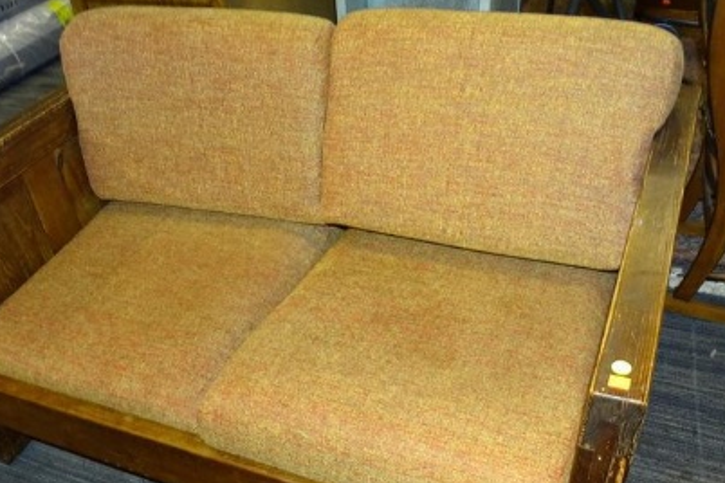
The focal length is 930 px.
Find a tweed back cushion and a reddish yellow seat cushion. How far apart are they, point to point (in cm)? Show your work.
Tweed back cushion: pixel (496, 130), depth: about 155.2 cm
Reddish yellow seat cushion: pixel (421, 379), depth: about 144.7 cm
Offset across the image: about 43.6 cm
Depth offset = 155.2 - 144.7 = 10.5 cm
Straight-line distance = sqrt(offset across the image^2 + depth offset^2) = sqrt(43.6^2 + 10.5^2) = 44.8 cm
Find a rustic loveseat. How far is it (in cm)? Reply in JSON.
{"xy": [325, 274], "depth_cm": 169.9}
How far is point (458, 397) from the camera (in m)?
1.408
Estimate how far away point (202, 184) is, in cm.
184.0
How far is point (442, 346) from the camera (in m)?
1.498
